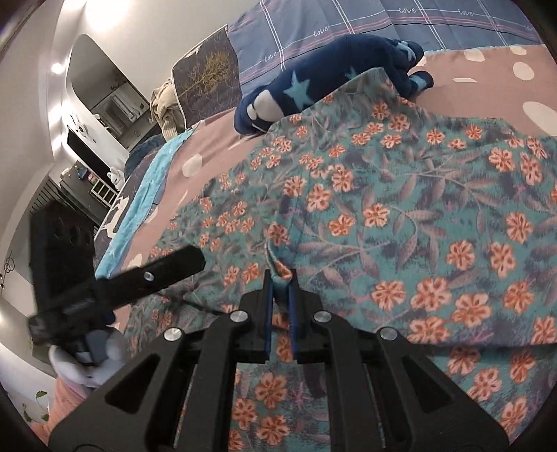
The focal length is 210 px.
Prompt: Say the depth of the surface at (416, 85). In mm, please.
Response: 183

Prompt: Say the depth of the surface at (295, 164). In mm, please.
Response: 216

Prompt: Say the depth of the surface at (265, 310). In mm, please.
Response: 86

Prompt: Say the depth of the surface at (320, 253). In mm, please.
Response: 137

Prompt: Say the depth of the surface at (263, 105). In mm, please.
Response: 309

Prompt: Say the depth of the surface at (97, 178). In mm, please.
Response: 3003

